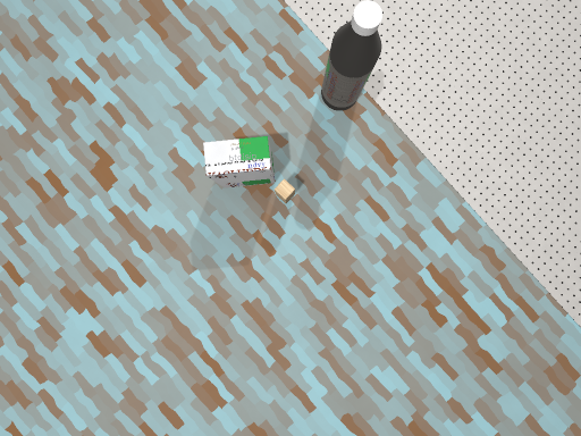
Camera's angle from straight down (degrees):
2
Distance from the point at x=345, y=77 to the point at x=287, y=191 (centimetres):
16.3
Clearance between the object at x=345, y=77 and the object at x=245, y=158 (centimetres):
12.0
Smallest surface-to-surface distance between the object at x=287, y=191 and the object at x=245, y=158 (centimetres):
1.4
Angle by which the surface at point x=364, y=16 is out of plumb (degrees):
90
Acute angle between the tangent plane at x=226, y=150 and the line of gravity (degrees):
90
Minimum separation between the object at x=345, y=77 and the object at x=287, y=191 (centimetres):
14.5
